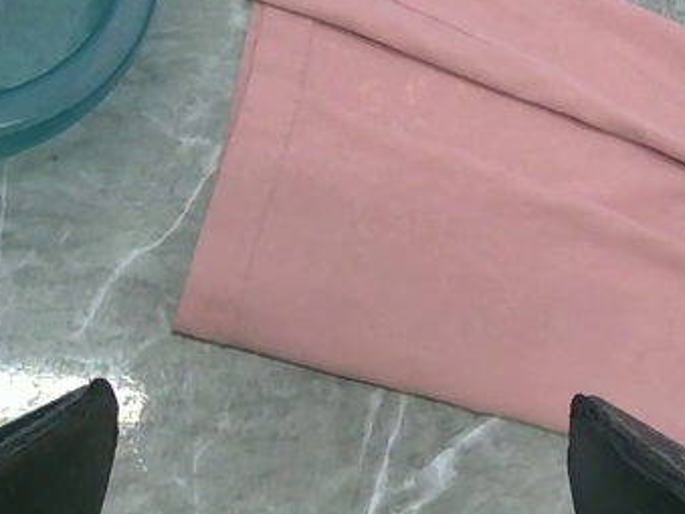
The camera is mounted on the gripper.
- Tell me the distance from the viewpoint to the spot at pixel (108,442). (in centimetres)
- The camera is separated from the spot at pixel (108,442) by 14.7 centimetres.
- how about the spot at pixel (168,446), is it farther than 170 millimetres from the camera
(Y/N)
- Y
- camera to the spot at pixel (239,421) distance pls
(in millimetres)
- The spot at pixel (239,421) lies at roughly 338 millimetres from the camera.
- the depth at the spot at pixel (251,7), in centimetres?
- The spot at pixel (251,7) appears at a camera distance of 40.0 centimetres.
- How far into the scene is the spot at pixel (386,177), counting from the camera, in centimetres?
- The spot at pixel (386,177) appears at a camera distance of 38.9 centimetres.
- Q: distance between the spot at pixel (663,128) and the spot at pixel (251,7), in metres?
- In the real scene, the spot at pixel (663,128) and the spot at pixel (251,7) are separated by 0.234 metres, point to point.
